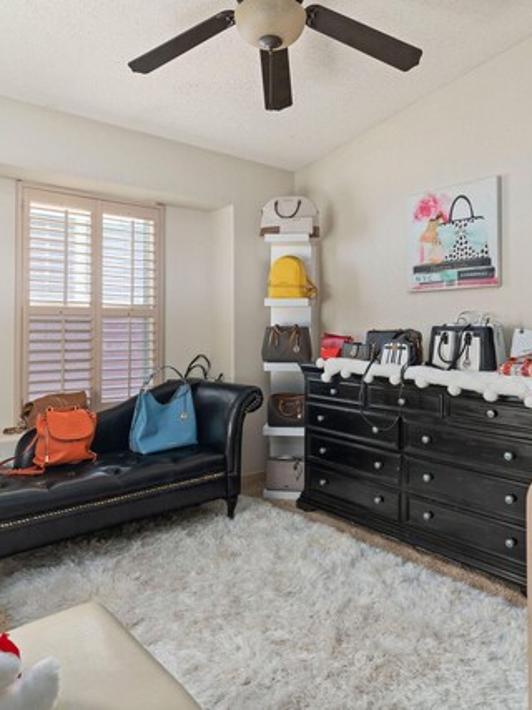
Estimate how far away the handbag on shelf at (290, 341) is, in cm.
373.8
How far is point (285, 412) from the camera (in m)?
3.799
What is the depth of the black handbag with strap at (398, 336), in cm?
304.6
